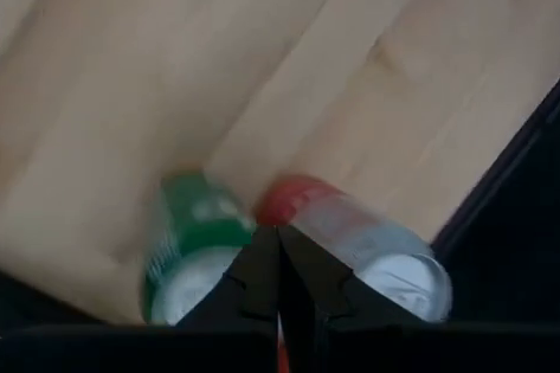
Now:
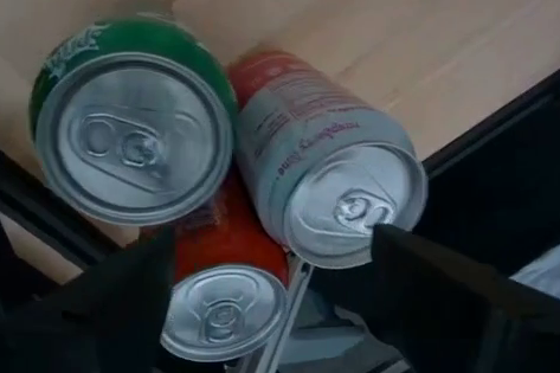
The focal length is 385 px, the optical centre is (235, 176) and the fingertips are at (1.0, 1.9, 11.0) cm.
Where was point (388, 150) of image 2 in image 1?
[405, 254]
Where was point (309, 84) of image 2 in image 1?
[329, 213]
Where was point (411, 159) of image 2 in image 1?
[425, 255]
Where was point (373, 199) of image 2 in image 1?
[406, 294]
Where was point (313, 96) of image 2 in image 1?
[334, 222]
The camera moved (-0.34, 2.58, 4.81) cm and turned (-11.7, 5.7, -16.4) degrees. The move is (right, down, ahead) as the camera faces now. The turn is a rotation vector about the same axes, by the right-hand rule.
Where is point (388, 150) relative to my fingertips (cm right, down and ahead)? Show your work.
In image 1: (405, 254)
Lens distortion: small
Corrected for the turn = (405, 254) rotated by (11.7, -5.7, 16.4) degrees = (341, 210)
Shift in y = 210 - 150 = 60 px
Pixels from centre = 210 - 176 = 34 px
Depth = (focal length * move down - pixels from centre * move ahead) / shift = (385 * 2.58 - 34 * 4.81) / 60 = (993.3 - 163.54) / 60 = 829.76 / 60 = 13.8 cm
Right of the camera = (x - centre x) * depth / focal length = (388 - 235) * 13.8 / 385 = 5.5 cm
Down from the camera = (y - centre y) * depth / focal length = (150 - 176) * 13.8 / 385 = -0.9 cm
Offset = (right, down, depth) - fingertips = (5.5, -0.9, 13.8) - (1.0, 1.9, 11.0) = (4.5, -2.8, 2.8) cm
Between the fingers? no
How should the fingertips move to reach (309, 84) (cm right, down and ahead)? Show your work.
In image 1: (329, 213)
Lens distortion: small
Corrected for the turn = (329, 213) rotated by (11.7, -5.7, 16.4) degrees = (286, 154)
Shift in y = 154 - 84 = 70 px
Pixels from centre = 154 - 176 = -22 px
Depth = (focal length * move down - pixels from centre * move ahead) / shift = (385 * 2.58 - (-22) * 4.81) / 70 = (993.3 - (-105.82)) / 70 = 1099.12 / 70 = 15.7 cm
Right of the camera = (x - centre x) * depth / focal length = (309 - 235) * 15.7 / 385 = 3.0 cm
Down from the camera = (y - centre y) * depth / focal length = (84 - 176) * 15.7 / 385 = -3.8 cm
Offset = (right, down, depth) - fingertips = (3.0, -3.8, 15.7) - (1.0, 1.9, 11.0) = (2.0, -5.7, 4.7) cm
Between the fingers? no
